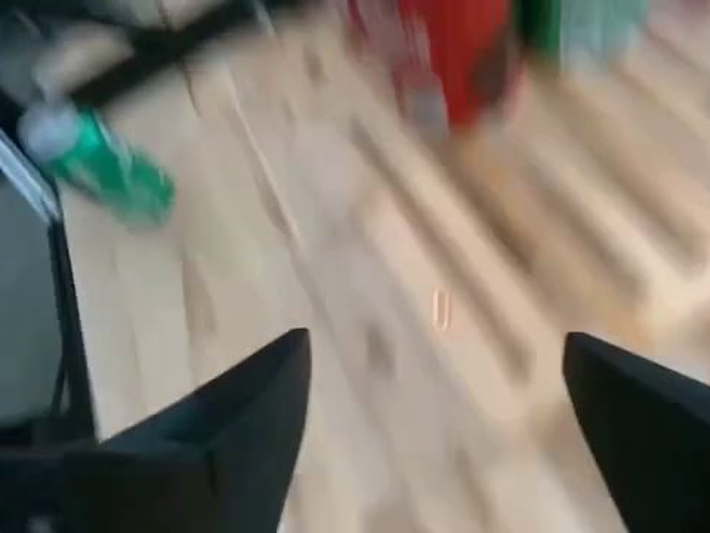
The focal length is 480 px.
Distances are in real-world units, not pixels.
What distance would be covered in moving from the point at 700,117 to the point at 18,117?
0.679 metres

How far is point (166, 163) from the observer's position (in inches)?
21.76

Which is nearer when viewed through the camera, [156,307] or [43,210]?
[156,307]

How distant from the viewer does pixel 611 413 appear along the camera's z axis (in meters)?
0.082

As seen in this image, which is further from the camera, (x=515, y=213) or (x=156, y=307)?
(x=156, y=307)

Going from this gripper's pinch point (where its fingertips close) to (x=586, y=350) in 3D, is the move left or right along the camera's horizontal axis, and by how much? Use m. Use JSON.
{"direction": "right", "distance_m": 0.024}

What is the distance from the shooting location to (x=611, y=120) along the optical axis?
0.208m

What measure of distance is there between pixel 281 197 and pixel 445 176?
277mm

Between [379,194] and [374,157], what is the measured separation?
0.140ft

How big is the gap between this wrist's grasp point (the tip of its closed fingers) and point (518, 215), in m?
0.118

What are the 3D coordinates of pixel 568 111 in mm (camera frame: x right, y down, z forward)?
(102, -74, 218)

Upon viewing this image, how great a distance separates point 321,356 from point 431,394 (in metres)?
0.097

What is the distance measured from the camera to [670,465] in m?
0.066

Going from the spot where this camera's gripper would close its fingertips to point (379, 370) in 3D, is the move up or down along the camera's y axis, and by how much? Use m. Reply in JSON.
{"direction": "down", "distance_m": 0.063}

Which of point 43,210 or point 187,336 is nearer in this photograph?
point 187,336

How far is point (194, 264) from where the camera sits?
48.2 centimetres

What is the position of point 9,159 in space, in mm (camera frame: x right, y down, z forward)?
(-380, -119, 567)

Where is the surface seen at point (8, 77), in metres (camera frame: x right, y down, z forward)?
(-0.400, -0.219, 0.594)

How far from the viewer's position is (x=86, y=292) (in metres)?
0.516

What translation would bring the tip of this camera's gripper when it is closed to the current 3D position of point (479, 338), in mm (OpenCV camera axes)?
(29, 11, 83)

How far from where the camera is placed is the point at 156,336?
18.22 inches

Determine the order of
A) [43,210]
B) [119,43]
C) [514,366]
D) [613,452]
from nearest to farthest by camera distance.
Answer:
[613,452]
[514,366]
[43,210]
[119,43]

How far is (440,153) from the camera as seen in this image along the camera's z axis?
0.763ft

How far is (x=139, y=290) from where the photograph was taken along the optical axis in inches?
19.39

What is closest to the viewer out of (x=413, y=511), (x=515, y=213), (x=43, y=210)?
(x=515, y=213)

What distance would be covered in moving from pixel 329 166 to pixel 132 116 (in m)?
0.289
